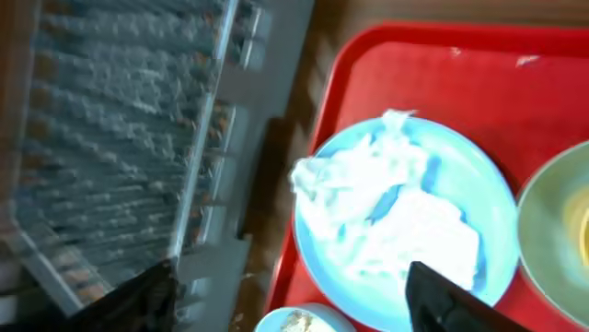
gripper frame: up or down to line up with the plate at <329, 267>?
Down.
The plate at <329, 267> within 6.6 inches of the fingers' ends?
No.
